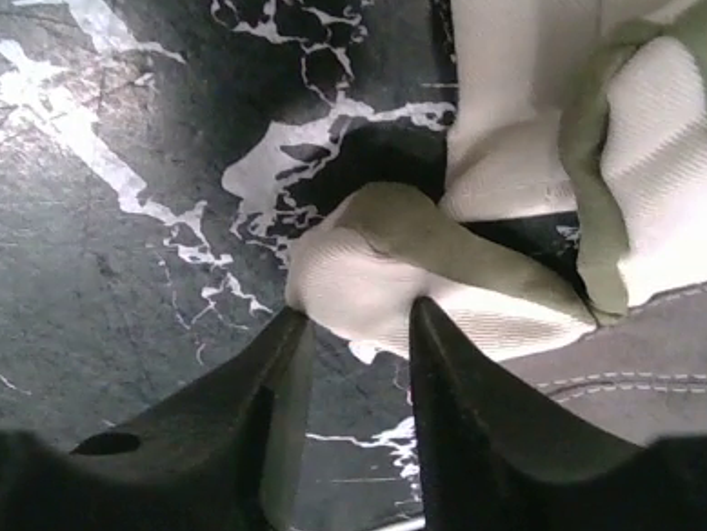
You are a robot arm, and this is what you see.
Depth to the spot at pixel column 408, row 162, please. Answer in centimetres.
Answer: Looks like 12.8cm.
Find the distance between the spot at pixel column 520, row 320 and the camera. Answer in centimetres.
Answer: I'd estimate 14.6cm.
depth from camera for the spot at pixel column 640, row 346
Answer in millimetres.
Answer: About 176mm.
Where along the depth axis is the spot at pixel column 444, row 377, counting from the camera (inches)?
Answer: Somewhere near 3.9in.
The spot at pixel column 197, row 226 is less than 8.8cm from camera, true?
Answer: No.
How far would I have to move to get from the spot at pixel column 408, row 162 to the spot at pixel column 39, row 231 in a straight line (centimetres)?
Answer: Approximately 6.7cm.
